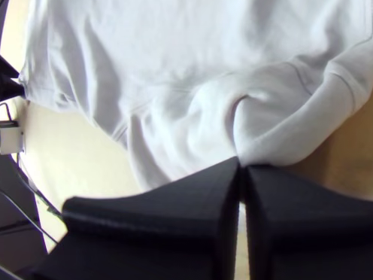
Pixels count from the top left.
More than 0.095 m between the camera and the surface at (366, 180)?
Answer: Yes.
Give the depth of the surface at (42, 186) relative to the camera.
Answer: 0.464 m.
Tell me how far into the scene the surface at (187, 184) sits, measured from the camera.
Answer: 0.072 m.
